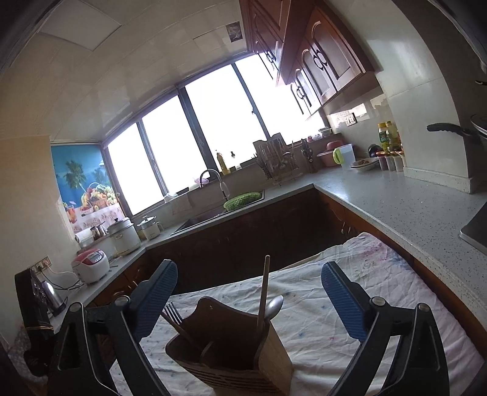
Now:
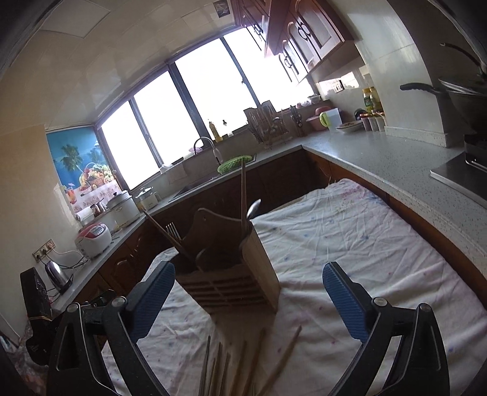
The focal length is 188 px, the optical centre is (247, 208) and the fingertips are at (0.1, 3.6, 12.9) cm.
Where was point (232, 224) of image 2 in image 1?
[244, 318]
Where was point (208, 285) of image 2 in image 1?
[214, 375]
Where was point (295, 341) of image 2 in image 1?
out of view
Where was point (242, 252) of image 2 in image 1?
[258, 362]
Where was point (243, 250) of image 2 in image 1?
[260, 359]
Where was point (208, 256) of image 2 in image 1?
[214, 349]
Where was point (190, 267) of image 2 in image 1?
[193, 354]
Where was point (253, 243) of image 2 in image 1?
[269, 344]
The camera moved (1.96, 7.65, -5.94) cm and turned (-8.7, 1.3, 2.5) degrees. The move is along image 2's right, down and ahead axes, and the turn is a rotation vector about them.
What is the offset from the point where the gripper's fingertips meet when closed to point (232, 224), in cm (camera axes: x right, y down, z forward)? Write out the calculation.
Match in image 1: (244, 318)
Lens distortion: too large to triangulate
Depth by eye ≈ 27.0 cm
Right of the camera = (x - centre x) × depth / focal length = (232 - 247) × 27.0 / 188 = -2.2 cm
Down from the camera = (y - centre y) × depth / focal length = (224 - 208) × 27.0 / 188 = 2.3 cm
From the fingertips = (right, down, depth) - fingertips = (-2.2, 2.3, 27.0) - (0.1, 3.6, 12.9) = (-2.3, -1.3, 14.1) cm
If I closed now, would that point be between the fingertips? no
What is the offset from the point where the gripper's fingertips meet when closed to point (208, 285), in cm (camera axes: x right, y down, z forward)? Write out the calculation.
Match in image 1: (214, 375)
Lens distortion: too large to triangulate
Depth by eye ≈ 25.7 cm
Right of the camera ≈ -5.7 cm
Down from the camera ≈ 11.5 cm
From the fingertips = (right, down, depth) - fingertips = (-5.7, 11.5, 25.7) - (0.1, 3.6, 12.9) = (-5.8, 7.9, 12.8) cm
If I closed now, would that point be between the fingertips? no
